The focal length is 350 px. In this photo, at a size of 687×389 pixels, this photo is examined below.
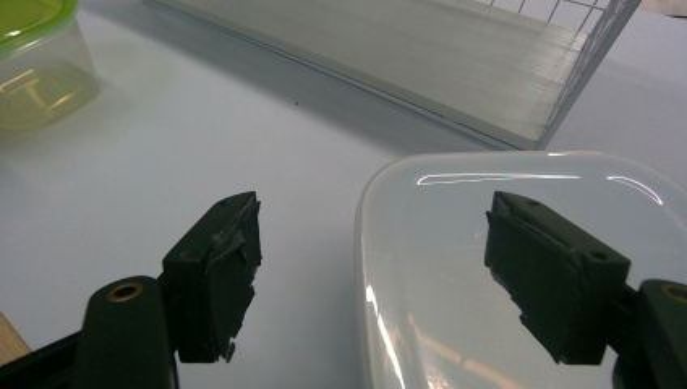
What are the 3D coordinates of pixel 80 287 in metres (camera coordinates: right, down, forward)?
(-0.132, 0.047, 0.176)

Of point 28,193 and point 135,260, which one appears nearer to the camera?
point 135,260

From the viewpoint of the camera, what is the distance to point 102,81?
274 millimetres

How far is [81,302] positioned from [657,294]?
0.711ft

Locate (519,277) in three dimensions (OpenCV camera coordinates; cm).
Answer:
(4.2, 2.0, 8.3)

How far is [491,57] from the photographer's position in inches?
10.49

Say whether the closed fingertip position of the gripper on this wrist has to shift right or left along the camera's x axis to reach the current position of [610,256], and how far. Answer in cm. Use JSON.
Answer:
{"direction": "right", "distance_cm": 4.1}

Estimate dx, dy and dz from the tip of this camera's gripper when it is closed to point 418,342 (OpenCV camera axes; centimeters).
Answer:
(2.6, 6.1, 4.7)

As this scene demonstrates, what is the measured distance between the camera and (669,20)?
0.336 m

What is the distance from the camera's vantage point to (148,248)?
7.43 inches

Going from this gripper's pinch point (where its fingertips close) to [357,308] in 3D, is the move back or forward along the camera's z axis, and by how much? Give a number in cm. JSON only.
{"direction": "forward", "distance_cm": 5.4}

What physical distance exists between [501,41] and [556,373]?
0.240 meters

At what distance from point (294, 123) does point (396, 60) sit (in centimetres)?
9.1

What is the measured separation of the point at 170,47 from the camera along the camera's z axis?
30.3 cm

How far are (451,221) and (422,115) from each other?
89 millimetres

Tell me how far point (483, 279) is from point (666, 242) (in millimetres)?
106

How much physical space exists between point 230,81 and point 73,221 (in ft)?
0.471

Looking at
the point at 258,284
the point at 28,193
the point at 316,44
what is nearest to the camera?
the point at 258,284

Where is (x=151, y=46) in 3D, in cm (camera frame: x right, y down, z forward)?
(-16.6, -12.9, 30.4)

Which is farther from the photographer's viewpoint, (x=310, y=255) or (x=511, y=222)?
(x=310, y=255)

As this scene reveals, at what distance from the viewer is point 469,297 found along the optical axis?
0.172 m

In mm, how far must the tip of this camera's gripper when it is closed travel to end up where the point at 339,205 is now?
94

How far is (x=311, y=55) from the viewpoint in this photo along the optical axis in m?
0.272

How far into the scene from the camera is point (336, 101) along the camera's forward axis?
0.259 metres

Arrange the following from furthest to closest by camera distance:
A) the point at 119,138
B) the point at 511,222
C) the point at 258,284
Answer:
the point at 119,138 → the point at 258,284 → the point at 511,222

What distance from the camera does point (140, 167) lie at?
222mm
